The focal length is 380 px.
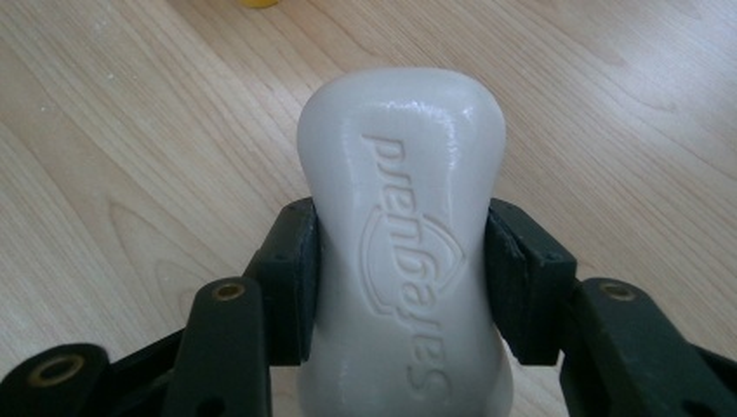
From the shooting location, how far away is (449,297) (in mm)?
80

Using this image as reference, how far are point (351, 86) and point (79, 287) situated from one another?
134 mm

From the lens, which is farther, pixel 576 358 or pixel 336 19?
pixel 336 19

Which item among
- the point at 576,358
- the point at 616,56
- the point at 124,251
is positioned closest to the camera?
the point at 576,358

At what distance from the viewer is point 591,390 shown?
0.062m

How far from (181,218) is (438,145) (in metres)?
0.116

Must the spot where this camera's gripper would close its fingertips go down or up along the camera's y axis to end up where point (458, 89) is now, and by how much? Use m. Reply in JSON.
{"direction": "up", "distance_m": 0.032}

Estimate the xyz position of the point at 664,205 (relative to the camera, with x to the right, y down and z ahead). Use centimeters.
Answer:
(13.7, -0.1, 17.2)

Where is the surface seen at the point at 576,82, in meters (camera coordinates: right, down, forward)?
(0.102, -0.062, 0.185)

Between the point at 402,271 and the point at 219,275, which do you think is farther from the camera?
the point at 219,275

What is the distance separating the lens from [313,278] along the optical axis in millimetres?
84

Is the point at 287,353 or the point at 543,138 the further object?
the point at 543,138

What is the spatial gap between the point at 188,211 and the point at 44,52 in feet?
0.319

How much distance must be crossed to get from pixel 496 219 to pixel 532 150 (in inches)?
3.97

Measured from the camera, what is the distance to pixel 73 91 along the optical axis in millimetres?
160

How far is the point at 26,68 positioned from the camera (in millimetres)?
160

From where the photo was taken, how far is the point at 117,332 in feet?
0.455

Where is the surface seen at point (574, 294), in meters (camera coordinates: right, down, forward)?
(0.038, 0.016, 0.070)

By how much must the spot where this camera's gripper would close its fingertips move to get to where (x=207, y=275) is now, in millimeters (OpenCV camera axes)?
(-71, 20, 34)

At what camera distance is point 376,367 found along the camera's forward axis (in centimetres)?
7.8

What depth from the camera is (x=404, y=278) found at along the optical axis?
0.080m

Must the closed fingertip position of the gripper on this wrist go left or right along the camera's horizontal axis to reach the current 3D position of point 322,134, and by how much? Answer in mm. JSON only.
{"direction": "left", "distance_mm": 19}

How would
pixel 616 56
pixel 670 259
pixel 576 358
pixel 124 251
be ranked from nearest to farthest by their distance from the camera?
pixel 576 358 → pixel 124 251 → pixel 670 259 → pixel 616 56

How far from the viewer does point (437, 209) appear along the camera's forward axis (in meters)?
0.080

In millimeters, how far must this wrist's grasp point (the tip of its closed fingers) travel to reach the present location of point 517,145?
92

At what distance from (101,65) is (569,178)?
0.701ft

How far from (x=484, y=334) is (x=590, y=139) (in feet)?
0.452
